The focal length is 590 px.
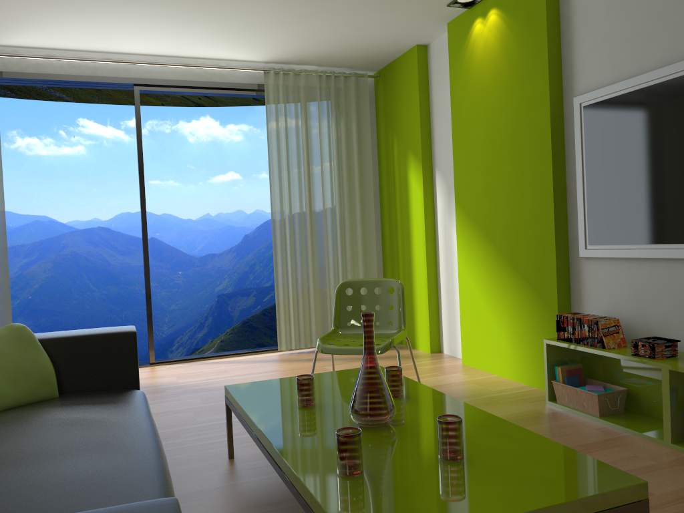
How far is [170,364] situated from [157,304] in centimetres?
622

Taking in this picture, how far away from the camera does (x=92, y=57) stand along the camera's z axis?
16.2 feet

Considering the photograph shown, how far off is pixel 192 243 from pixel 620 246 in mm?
9165

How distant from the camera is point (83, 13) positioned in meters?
4.03

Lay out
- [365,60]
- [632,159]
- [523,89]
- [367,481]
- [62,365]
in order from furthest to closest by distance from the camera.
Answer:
[365,60]
[523,89]
[632,159]
[62,365]
[367,481]

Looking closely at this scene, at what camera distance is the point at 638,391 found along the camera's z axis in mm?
3129

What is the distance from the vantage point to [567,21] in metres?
3.51

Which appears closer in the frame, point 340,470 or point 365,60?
point 340,470

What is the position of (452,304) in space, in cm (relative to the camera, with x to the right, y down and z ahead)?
(92, 40, 490)

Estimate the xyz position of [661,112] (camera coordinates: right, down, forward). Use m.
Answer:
(1.57, -0.71, 2.91)

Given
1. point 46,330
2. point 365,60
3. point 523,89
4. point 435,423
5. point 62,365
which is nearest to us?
point 435,423

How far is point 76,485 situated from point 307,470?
0.64 m

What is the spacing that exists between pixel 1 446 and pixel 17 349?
683mm

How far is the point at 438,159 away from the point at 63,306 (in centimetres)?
806

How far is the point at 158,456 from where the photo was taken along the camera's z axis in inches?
75.5

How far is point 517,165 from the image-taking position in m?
3.86

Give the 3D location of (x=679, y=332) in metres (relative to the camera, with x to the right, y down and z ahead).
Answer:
(1.67, 0.38, 2.92)

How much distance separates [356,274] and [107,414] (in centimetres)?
356

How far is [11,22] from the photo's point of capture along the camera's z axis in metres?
4.12

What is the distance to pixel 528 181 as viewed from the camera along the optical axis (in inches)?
148

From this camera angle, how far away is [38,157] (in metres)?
10.2

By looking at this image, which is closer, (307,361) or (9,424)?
(9,424)

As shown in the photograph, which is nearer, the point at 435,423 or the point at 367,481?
the point at 367,481
